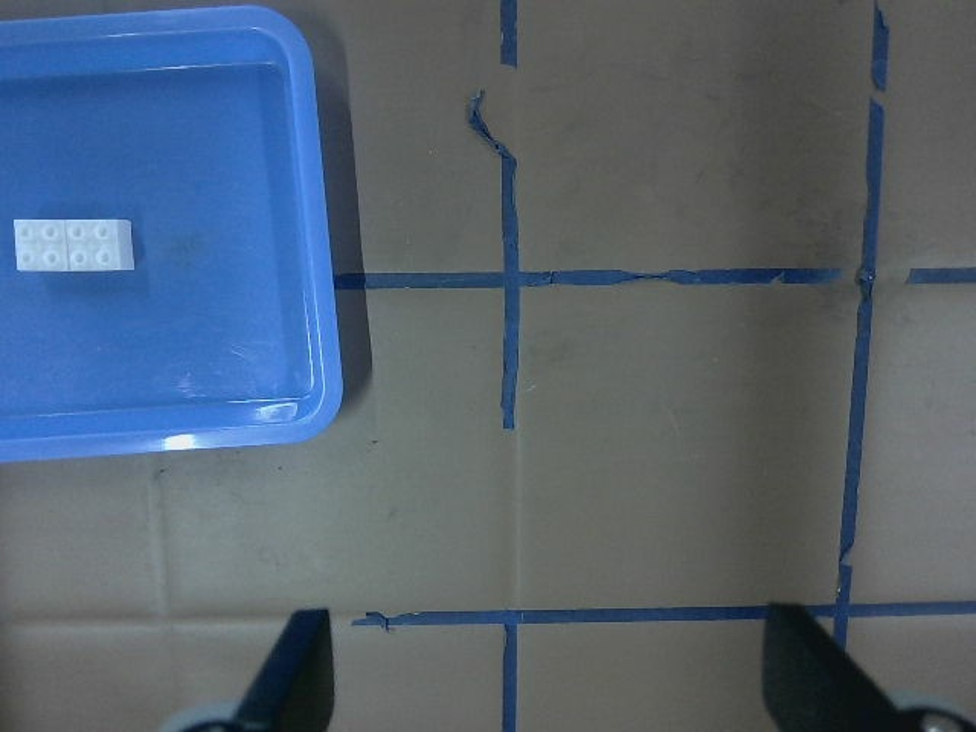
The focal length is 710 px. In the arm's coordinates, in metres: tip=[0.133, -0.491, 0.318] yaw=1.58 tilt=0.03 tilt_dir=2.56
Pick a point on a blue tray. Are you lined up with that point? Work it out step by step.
Blue tray: at (171, 121)
Where the gripper would land: (503, 409)
Gap right in the image ≈ -0.207 m
Gap up in the image ≈ 0.193 m
Image right, in the arm's axes = (cos(yaw), sin(yaw)) = (cos(1.58), sin(1.58)) = (-0.009, 1.000)
Image up, in the arm's axes = (-sin(yaw), cos(yaw)) = (-1.000, -0.009)
Move = gap right × image right + gap up × image up = -0.207 × (-0.009, 1.000) + 0.193 × (-1.000, -0.009) = (-0.191, -0.209) m
Target = tip + move = (0.133, -0.491) + (-0.191, -0.209) = (-0.058, -0.700) m
Distance to move = √((-0.191)² + (-0.209)²) = 0.283 m
Lined up (within 0.02 m)? 0.283 ≥ 0.02, so no
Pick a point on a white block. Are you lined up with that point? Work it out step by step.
White block: at (38, 237)
Where the gripper would land: (503, 409)
Gap right in the image ≈ -0.289 m
Gap up in the image ≈ 0.121 m
Image right, in the arm's axes = (cos(yaw), sin(yaw)) = (cos(1.58), sin(1.58)) = (-0.009, 1.000)
Image up, in the arm's axes = (-sin(yaw), cos(yaw)) = (-1.000, -0.009)
Move = gap right × image right + gap up × image up = -0.289 × (-0.009, 1.000) + 0.121 × (-1.000, -0.009) = (-0.118, -0.290) m
Target = tip + move = (0.133, -0.491) + (-0.118, -0.290) = (0.015, -0.781) m
Distance to move = √((-0.118)² + (-0.290)²) = 0.313 m
Lined up (within 0.02 m)? 0.313 ≥ 0.02, so no
